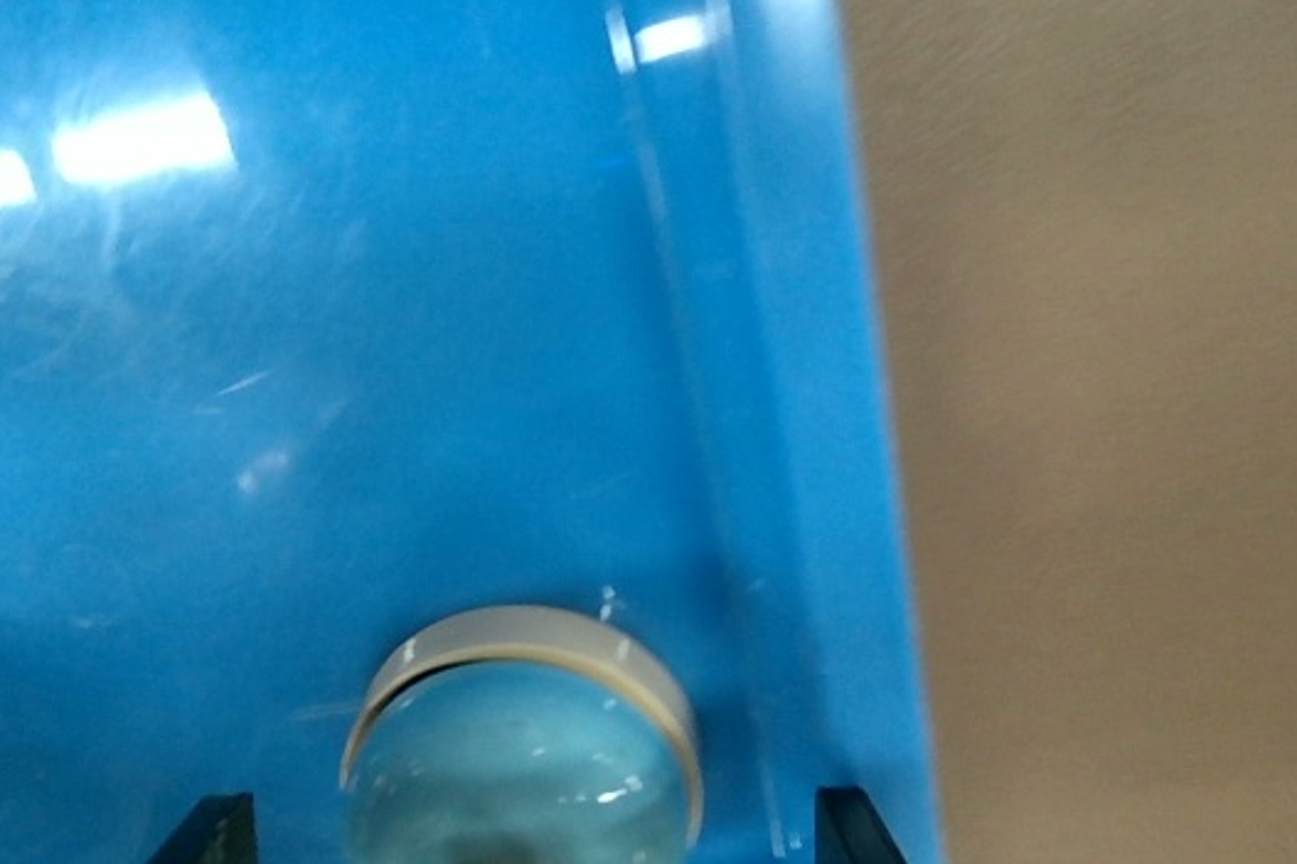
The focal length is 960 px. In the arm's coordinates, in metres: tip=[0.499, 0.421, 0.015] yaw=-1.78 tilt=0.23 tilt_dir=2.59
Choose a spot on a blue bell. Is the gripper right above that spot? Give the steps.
Blue bell: at (520, 816)
Going straight down, the gripper lands at: (536, 808)
Error right in the picture ~ 0.000 m
Error up in the picture ~ 0.012 m
Picture right, in the arm's axes = (cos(yaw), sin(yaw)) = (cos(-1.78), sin(-1.78)) = (-0.208, -0.978)
Picture up, in the arm's axes = (-sin(yaw), cos(yaw)) = (0.978, -0.208)
Move = error right * picture right + error up * picture up = 0.000 * (-0.208, -0.978) + 0.012 * (0.978, -0.208) = (0.012, -0.002) m
New position = tip + move = (0.499, 0.421) + (0.012, -0.002) = (0.511, 0.419) m
Length of the move = sqrt(0.012**2 + (-0.002)**2) = 0.012 m
Lined up (within 0.02 m)? 0.012 < 0.02, so yes
